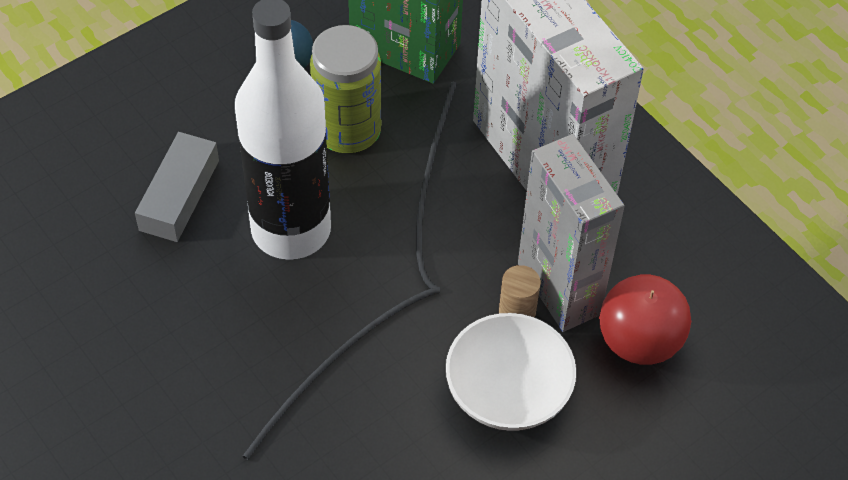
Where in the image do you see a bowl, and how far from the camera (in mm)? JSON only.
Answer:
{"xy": [510, 371], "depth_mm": 1403}

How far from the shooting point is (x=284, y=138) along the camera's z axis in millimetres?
1316

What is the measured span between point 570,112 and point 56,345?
0.505 m

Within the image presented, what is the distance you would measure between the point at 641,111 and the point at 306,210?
37.7 cm

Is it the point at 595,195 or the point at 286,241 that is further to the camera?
the point at 286,241

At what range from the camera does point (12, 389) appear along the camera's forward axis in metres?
1.389

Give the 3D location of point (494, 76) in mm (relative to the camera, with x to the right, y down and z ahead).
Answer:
(66, -153, 1467)

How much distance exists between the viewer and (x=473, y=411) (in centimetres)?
136.9

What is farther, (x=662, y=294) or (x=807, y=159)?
(x=807, y=159)

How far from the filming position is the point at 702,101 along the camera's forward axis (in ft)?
8.783

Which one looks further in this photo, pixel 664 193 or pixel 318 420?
pixel 664 193

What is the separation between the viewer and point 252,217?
1.443 meters

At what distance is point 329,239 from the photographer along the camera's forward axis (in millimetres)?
1483

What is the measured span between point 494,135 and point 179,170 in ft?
1.003

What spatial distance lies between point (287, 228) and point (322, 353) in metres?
0.118

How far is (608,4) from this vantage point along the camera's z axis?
279.6 cm

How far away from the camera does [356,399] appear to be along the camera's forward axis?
138.9 centimetres

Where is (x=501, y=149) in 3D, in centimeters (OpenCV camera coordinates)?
(7.6, -8.8, 153.0)
